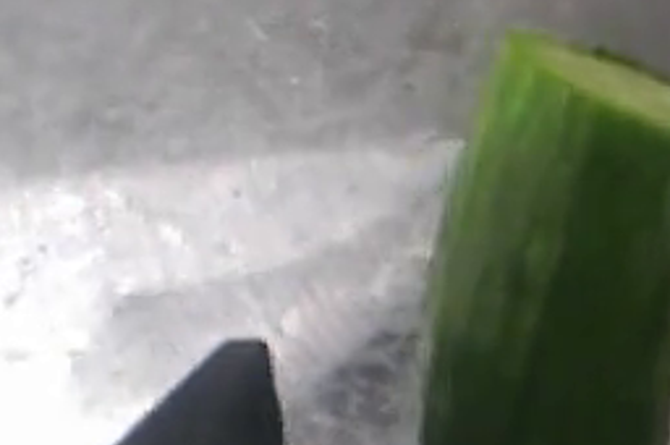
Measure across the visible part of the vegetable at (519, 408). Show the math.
Actual size ≈ 2.3 cm
Edges: (420, 398), (667, 425)
Size in the image = √((667 − 420)² + (425 − 398)²) = 248 px
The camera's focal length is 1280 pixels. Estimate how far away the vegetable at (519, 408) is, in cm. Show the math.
Distance = focal length × actual size ÷ size in the image = 1280 × 2.3 ÷ 248 = 11.9 cm
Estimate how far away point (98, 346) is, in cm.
13.4
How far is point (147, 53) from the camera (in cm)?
13.4
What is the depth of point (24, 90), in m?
0.13
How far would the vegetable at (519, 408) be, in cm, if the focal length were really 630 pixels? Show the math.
Distance = focal length × actual size ÷ size in the image = 630 × 2.3 ÷ 248 = 5.8 cm
